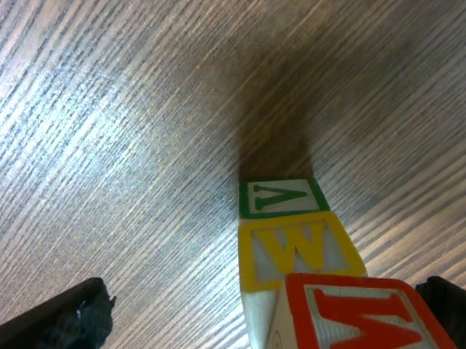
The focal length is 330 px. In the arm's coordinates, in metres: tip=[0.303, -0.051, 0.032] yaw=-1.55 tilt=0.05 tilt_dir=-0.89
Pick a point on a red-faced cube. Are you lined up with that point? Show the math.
Red-faced cube: at (348, 318)
Going straight down, the gripper lands at: (262, 295)
Error right in the image ≈ 0.015 m
Error up in the image ≈ 0.020 m, ignoring height (the point only appears below the landing spot because of the viewpoint)
Image right, in the arm's axes = (cos(yaw), sin(yaw)) = (cos(-1.55), sin(-1.55)) = (0.021, -1.000)
Image up, in the arm's axes = (-sin(yaw), cos(yaw)) = (1.000, 0.021)
Move = error right * image right + error up * image up = 0.015 * (0.021, -1.000) + 0.020 * (1.000, 0.021) = (0.020, -0.015) m
New position = tip + move = (0.303, -0.051) + (0.020, -0.015) = (0.323, -0.066) m
Distance to move = sqrt(0.020^2 + (-0.015)^2) = 0.025 m
Lined up (within 0.02 m)? 0.025 >= 0.02, so no
